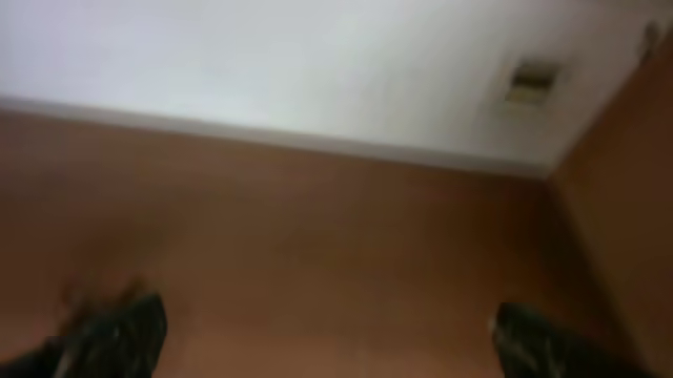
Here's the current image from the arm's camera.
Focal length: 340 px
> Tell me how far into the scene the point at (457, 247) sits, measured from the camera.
61.9 cm.
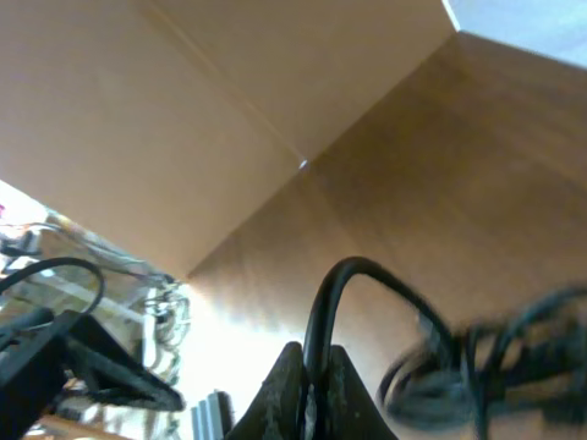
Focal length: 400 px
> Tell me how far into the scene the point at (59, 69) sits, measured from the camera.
64.1 cm.
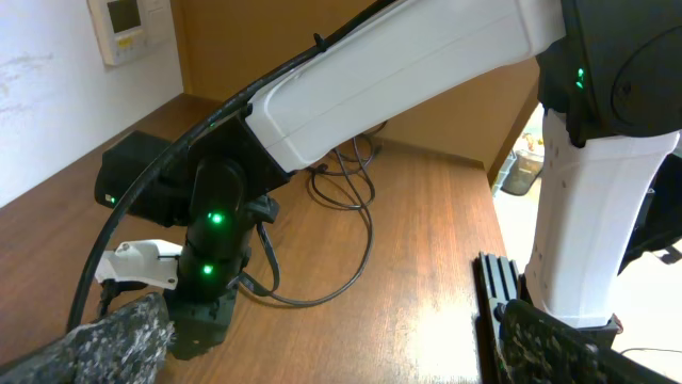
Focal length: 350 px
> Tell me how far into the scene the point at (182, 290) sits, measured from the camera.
31.7 cm.
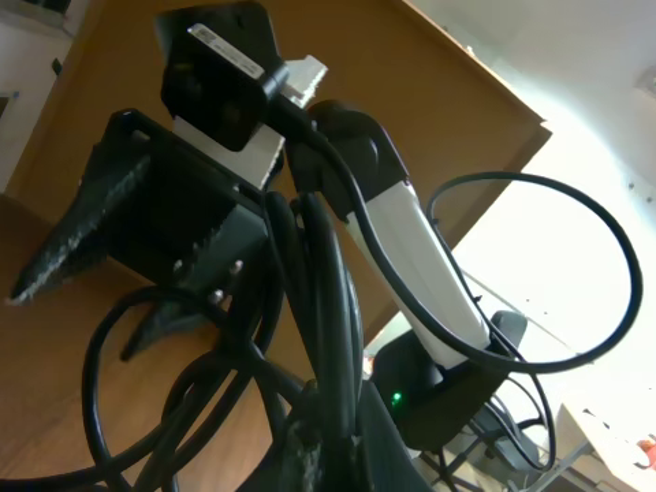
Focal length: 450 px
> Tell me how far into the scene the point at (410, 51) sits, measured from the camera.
83.2 cm.
